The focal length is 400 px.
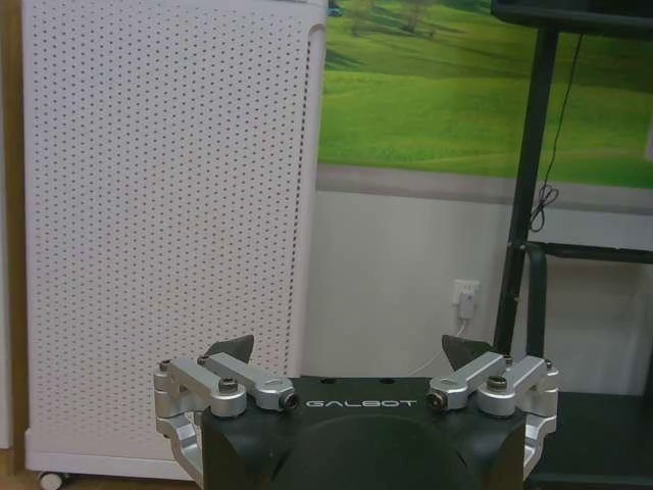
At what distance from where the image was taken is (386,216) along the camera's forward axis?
1302mm

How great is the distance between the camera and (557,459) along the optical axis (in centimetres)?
98.4

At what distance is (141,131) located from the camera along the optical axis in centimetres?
74.8

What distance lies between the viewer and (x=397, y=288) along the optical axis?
52.62 inches

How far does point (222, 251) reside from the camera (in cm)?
78.1

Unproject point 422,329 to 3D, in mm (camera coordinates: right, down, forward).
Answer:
(318, 265, 1356)

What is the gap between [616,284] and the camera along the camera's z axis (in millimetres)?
1333

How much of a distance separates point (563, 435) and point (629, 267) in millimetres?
614

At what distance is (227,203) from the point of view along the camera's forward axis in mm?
768

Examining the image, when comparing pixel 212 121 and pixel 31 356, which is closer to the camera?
pixel 212 121

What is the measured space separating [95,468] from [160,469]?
0.139 metres

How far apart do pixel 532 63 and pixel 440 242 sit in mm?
617

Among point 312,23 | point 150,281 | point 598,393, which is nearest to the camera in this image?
point 312,23

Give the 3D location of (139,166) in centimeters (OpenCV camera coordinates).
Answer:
(-36.0, -16.0, 75.7)

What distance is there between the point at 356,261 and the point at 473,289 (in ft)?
1.310

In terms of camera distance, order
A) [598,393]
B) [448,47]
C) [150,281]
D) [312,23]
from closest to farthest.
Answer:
1. [312,23]
2. [150,281]
3. [448,47]
4. [598,393]

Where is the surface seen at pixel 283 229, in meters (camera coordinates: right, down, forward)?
(-0.088, -0.042, 0.777)

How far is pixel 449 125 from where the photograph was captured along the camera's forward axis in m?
1.260

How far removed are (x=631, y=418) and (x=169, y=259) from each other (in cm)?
138.9

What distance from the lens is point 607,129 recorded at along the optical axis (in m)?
1.261

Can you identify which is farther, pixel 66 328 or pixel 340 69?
pixel 340 69

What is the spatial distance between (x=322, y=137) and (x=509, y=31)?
2.140ft
